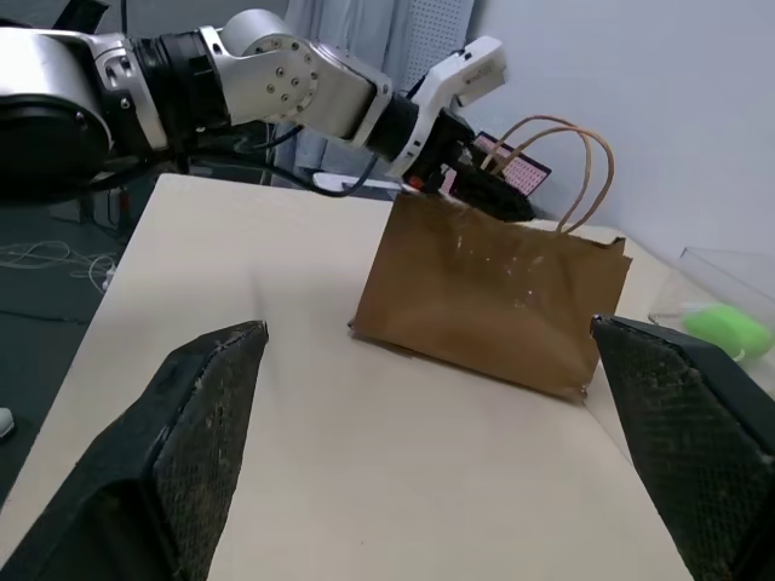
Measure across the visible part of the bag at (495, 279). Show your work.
True size ≈ 12.1 cm
Edges: (468, 367), (513, 224)
Size in the image = sqrt((513 - 468)^2 + (367 - 224)^2) = 150 px
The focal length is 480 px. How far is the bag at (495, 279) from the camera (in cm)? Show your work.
Depth = focal length * true size / size in the image = 480 * 12.1 / 150 = 38.7 cm
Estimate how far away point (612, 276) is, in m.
0.372
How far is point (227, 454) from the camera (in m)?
0.079
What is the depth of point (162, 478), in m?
0.059
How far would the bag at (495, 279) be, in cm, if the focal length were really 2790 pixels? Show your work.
Depth = focal length * true size / size in the image = 2790 * 12.1 / 150 = 225.1 cm
